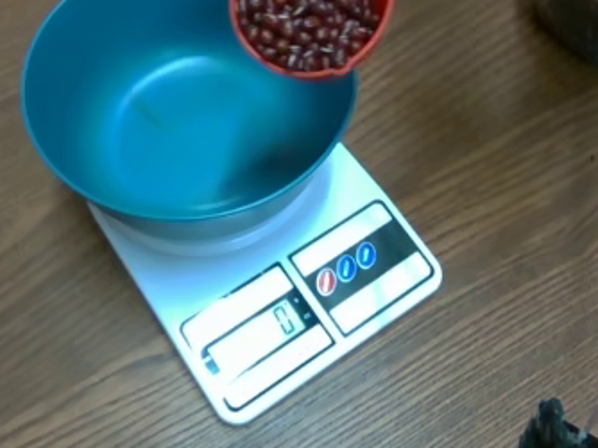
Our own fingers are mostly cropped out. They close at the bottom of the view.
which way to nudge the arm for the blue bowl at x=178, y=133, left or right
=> left
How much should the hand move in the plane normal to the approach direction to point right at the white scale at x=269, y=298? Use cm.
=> right 1.2, then down 10.3
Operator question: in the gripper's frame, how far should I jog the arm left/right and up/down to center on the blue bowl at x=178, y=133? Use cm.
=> left 4.2, then down 2.6
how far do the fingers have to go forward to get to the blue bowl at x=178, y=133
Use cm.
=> 27.0
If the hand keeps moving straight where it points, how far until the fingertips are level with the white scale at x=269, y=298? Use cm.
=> 20.8
